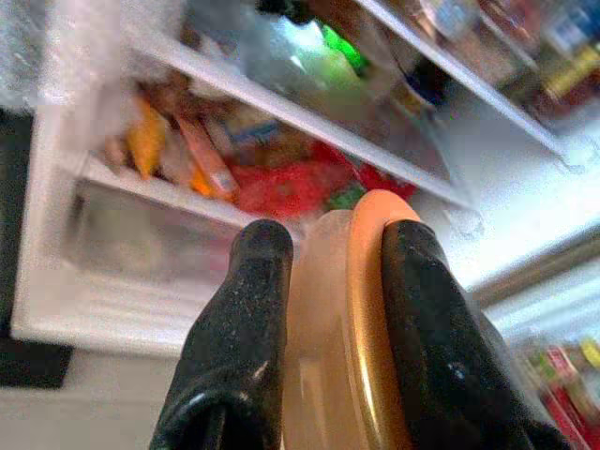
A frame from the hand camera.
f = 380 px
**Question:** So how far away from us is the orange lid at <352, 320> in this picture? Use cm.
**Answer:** 7.1 cm

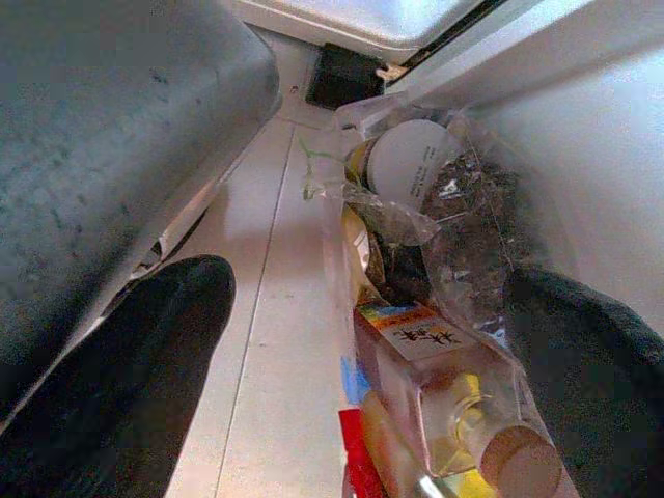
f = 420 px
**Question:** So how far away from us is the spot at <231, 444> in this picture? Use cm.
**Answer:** 54.5 cm

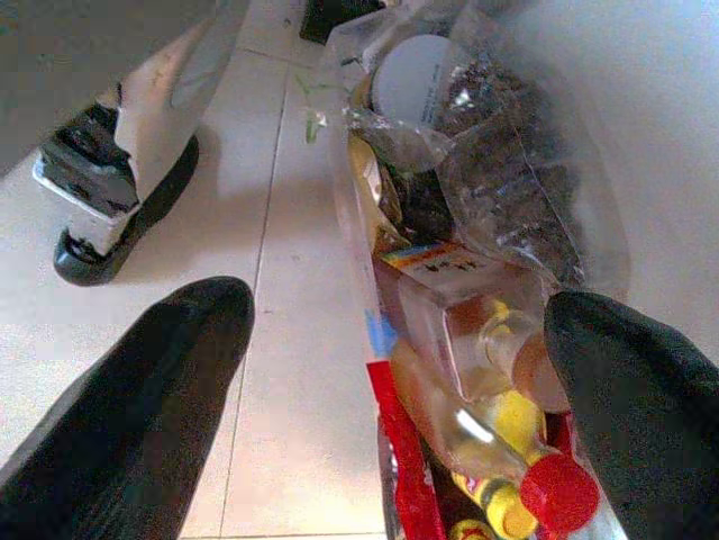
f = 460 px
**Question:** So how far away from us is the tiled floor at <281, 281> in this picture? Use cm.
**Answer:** 57.7 cm

